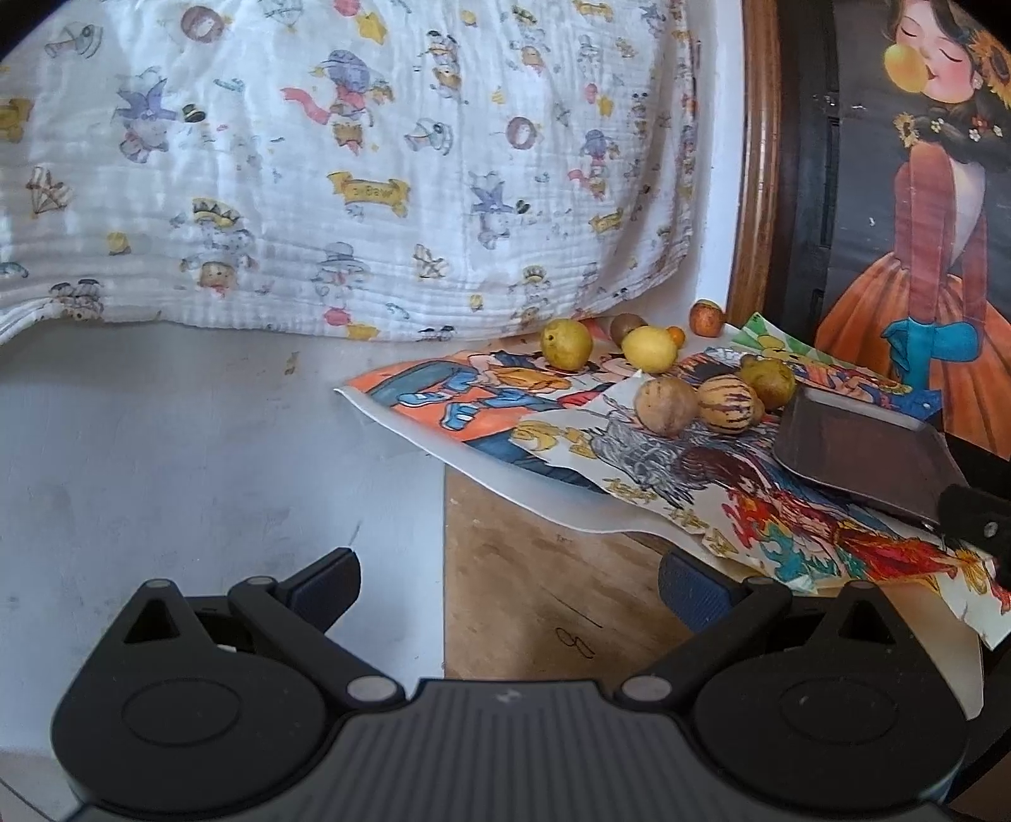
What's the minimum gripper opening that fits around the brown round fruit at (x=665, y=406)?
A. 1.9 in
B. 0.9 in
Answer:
A. 1.9 in
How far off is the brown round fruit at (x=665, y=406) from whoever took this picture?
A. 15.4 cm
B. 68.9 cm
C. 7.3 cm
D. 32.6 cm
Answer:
D. 32.6 cm
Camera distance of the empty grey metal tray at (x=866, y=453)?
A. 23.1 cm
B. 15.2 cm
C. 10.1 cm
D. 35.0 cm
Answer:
D. 35.0 cm
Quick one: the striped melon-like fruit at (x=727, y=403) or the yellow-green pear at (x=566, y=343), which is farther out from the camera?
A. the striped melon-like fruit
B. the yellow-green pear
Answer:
B. the yellow-green pear
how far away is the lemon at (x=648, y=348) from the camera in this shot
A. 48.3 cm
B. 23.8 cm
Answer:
A. 48.3 cm
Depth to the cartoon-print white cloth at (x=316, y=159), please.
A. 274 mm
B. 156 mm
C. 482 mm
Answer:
A. 274 mm
